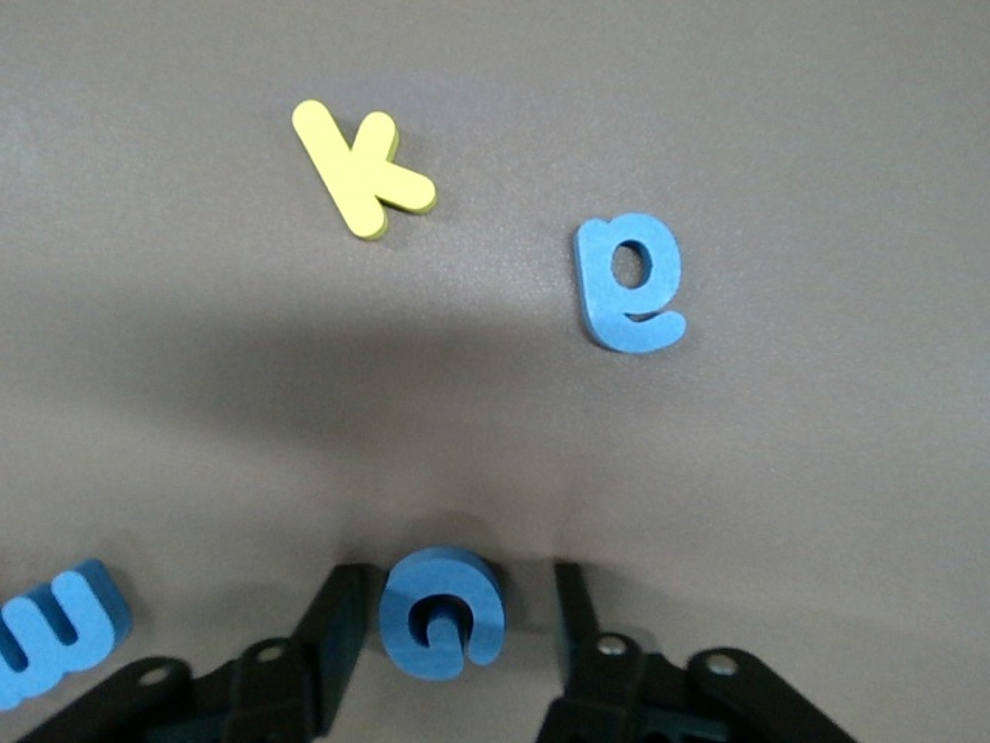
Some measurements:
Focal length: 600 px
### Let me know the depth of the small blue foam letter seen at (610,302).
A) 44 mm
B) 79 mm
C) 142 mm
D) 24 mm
C

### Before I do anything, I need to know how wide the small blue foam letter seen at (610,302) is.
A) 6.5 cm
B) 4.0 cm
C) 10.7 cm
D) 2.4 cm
D

